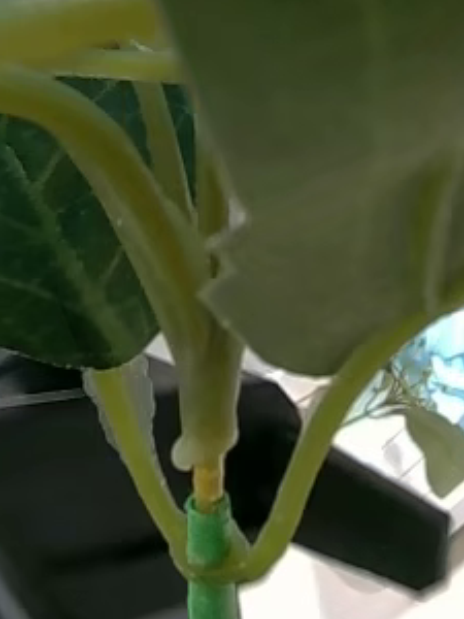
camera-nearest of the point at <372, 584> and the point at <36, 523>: point at <36, 523>
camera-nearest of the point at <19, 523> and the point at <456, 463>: point at <19, 523>
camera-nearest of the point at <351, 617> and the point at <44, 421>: point at <44, 421>
